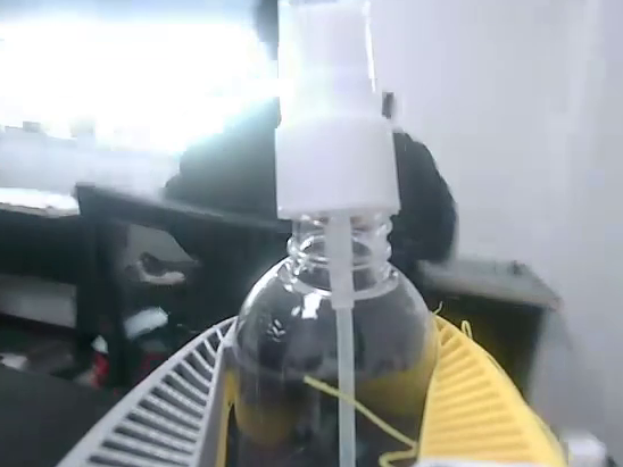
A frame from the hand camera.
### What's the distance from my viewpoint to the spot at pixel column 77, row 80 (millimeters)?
2412 millimeters

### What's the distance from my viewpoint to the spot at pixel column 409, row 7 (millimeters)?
2079 millimeters

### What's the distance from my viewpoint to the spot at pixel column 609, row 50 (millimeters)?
1671 millimeters

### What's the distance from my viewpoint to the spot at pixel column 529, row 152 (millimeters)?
1933 millimeters

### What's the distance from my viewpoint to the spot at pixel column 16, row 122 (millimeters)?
2400 millimeters

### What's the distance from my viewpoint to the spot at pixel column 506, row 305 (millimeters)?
1749 millimeters

